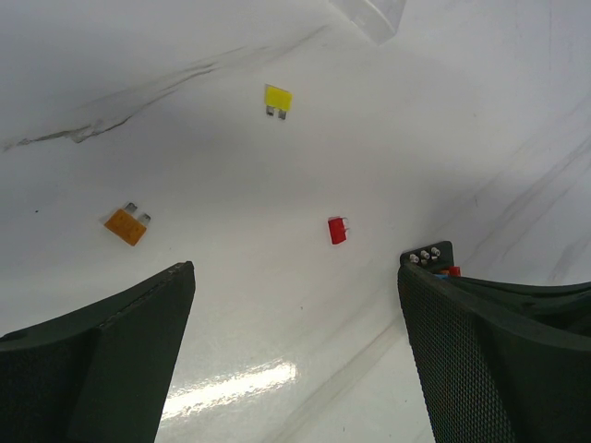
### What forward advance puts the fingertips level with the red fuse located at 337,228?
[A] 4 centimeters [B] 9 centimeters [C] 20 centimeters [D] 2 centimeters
[B]

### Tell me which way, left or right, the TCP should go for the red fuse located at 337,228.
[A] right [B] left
[A]

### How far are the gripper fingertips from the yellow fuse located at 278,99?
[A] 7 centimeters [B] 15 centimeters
[B]

